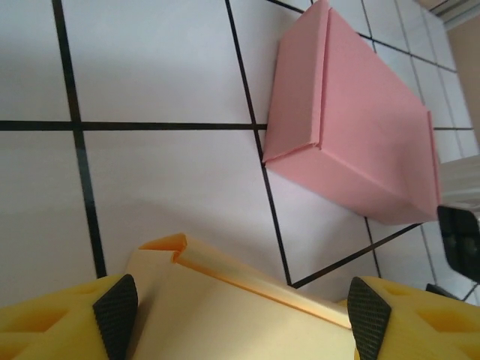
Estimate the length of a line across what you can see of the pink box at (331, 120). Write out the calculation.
Actual size ≈ 16.6 cm
Endpoints: (276, 61), (424, 221)
Size in the image = √((424 - 276)² + (221 - 61)²) = 218 px
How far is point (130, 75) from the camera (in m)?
0.14
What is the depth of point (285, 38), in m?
0.21
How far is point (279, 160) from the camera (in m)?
0.17
